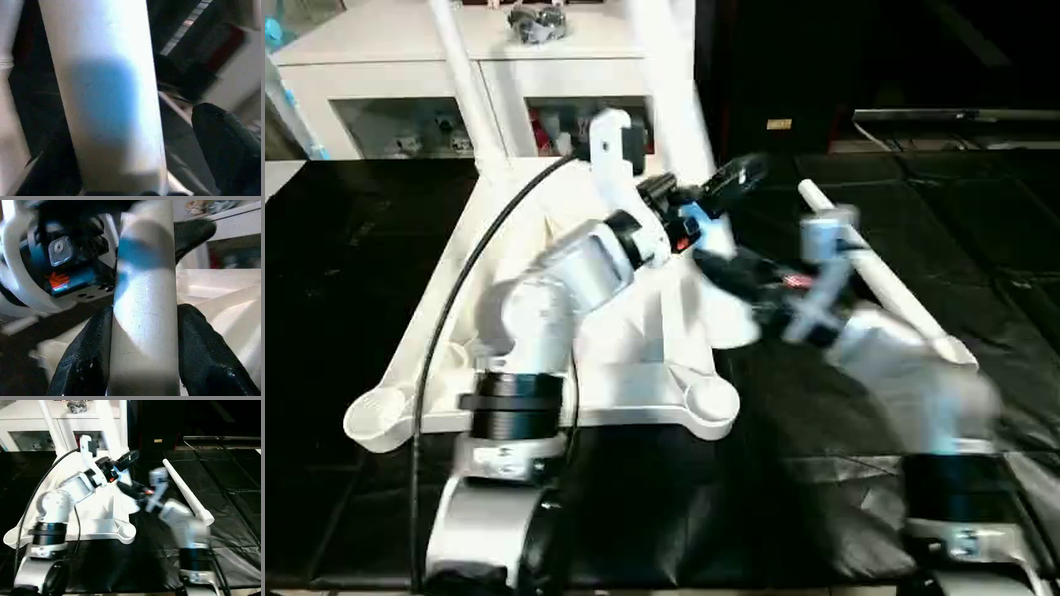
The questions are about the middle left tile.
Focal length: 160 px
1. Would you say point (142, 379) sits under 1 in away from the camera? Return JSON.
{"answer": false}
